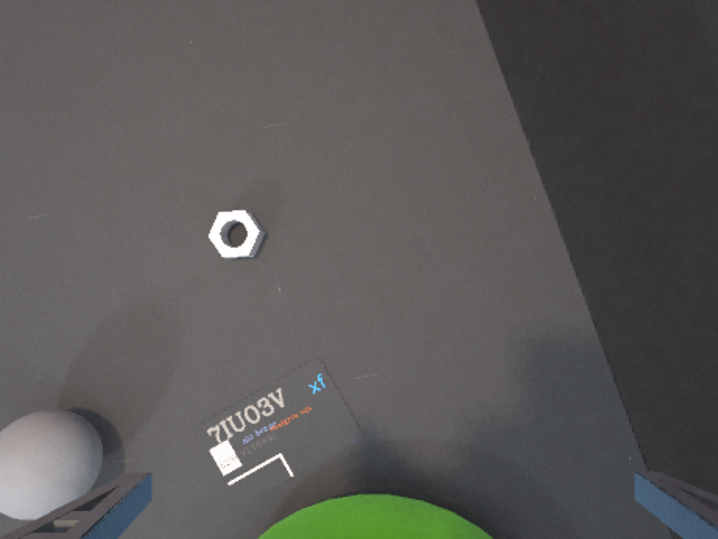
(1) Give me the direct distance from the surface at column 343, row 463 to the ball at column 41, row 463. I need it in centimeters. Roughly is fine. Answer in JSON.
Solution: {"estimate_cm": 16}
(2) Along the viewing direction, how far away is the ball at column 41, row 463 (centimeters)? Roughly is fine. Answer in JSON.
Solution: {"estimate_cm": 23}
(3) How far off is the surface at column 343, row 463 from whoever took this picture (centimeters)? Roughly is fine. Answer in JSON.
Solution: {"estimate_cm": 28}
